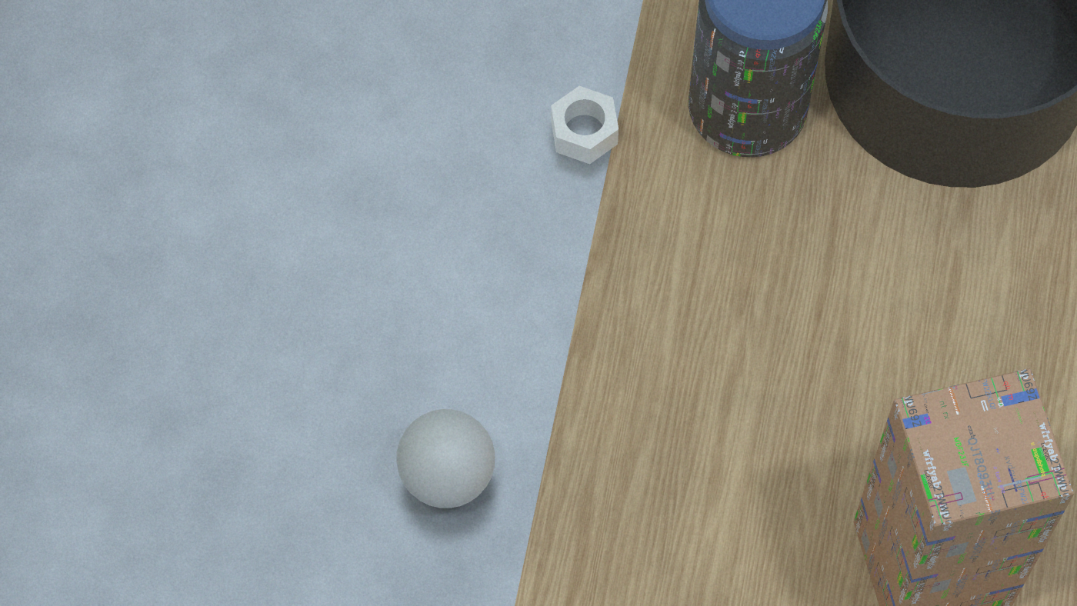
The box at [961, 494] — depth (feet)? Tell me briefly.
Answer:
It's roughly 4.3 ft from the lens.
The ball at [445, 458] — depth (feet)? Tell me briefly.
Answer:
It's roughly 4.8 ft from the lens.
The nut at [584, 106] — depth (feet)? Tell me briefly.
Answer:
It's roughly 5.3 ft from the lens.
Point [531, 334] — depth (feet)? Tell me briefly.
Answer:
It's roughly 5.1 ft from the lens.
